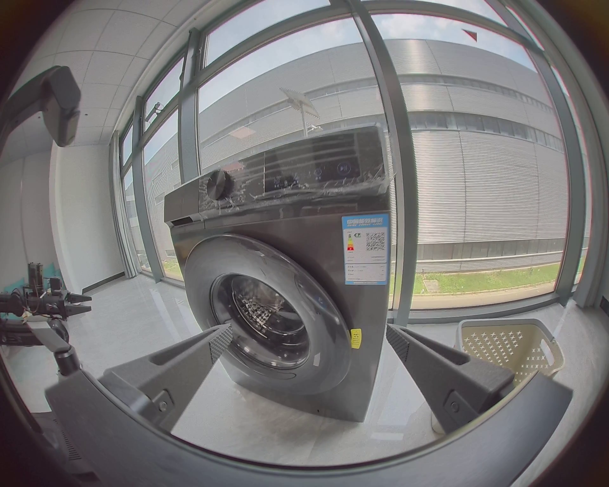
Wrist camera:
| the label width | 6.7 cm |
